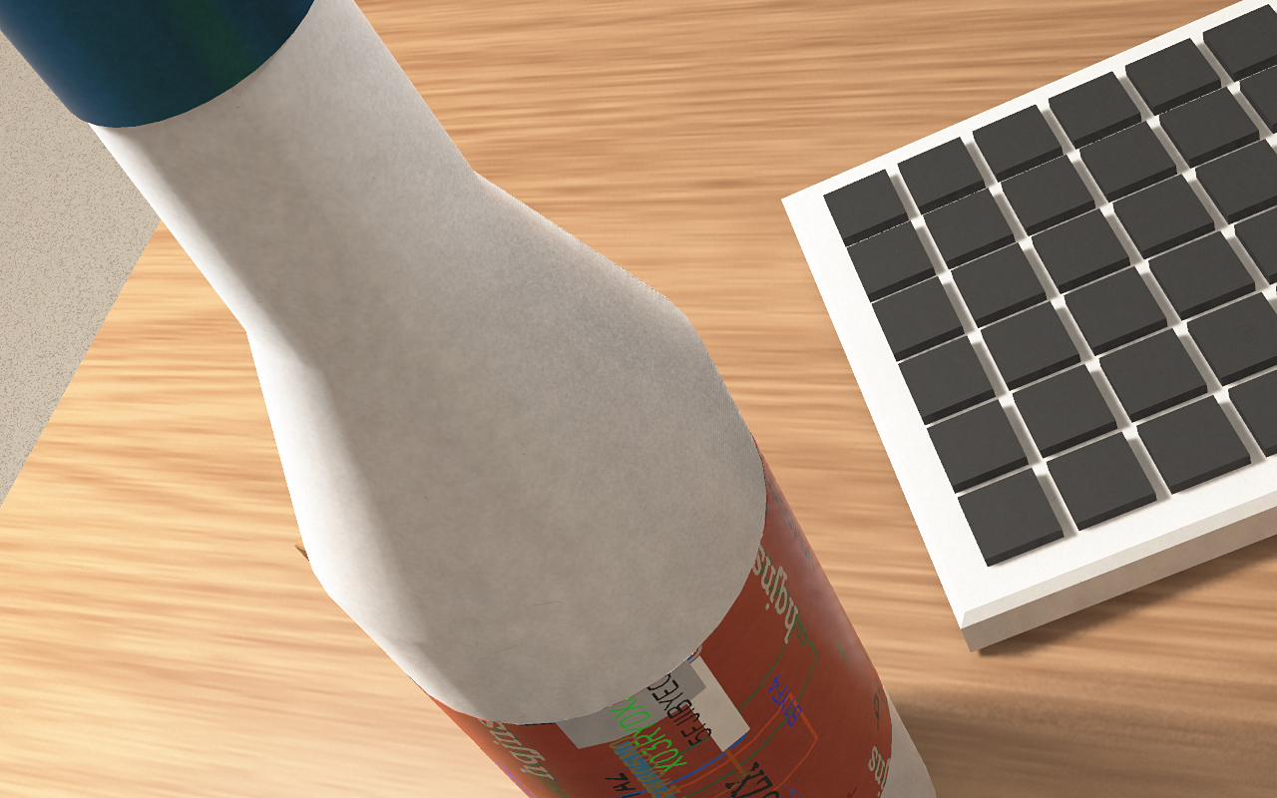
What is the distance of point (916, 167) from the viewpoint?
1.283 feet

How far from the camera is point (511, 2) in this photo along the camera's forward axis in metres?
0.516

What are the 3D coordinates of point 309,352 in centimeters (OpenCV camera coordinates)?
(-3.6, -0.5, 18.1)

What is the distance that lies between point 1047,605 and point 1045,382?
0.159 ft

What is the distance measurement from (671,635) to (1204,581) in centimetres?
15.3

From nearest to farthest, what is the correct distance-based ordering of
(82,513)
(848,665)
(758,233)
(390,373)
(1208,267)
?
(390,373) < (848,665) < (1208,267) < (758,233) < (82,513)

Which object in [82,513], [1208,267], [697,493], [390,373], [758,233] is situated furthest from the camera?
[82,513]

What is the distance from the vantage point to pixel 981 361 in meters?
0.355

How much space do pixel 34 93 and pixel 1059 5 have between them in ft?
5.373

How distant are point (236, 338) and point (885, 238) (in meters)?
0.192

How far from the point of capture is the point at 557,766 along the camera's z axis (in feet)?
0.758

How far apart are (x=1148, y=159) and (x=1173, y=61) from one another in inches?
1.19

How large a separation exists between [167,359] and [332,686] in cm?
13.5

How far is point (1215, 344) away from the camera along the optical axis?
334mm

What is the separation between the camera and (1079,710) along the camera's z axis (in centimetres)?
31.7

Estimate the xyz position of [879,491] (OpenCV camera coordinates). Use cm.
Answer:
(5.3, 2.0, 36.2)

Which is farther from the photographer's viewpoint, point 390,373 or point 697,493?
point 697,493

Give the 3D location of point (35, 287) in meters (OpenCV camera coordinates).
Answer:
(-0.595, -0.110, 1.632)

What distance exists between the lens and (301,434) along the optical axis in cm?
19.2

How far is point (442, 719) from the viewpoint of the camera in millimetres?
367

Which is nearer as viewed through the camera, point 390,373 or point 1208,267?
point 390,373

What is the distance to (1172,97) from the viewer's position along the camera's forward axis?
0.376m
